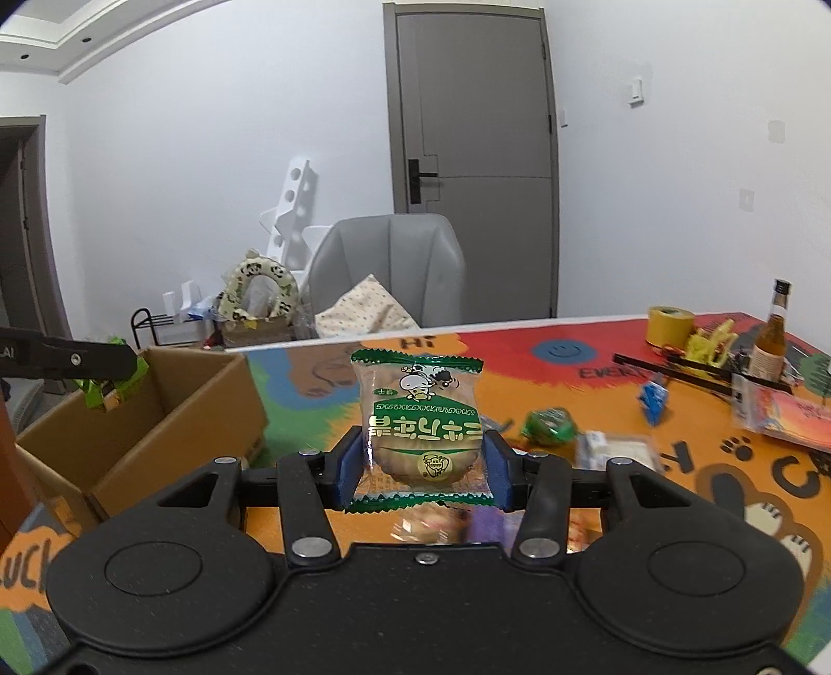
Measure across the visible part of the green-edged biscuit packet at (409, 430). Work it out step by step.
Physical size ≈ 4.2 cm
Edge pixels: (363, 430), (482, 430)
Size in pixels = 482 − 363 = 119 px
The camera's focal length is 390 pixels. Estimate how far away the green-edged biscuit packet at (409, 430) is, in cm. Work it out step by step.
Distance = focal length × physical size ÷ size in pixels = 390 × 4.2 ÷ 119 = 13.8 cm
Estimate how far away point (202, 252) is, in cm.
191.2
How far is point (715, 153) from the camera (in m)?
0.71
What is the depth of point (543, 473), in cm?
8.7
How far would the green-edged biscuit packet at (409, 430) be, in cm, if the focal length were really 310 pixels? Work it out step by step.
Distance = focal length × physical size ÷ size in pixels = 310 × 4.2 ÷ 119 = 10.9 cm
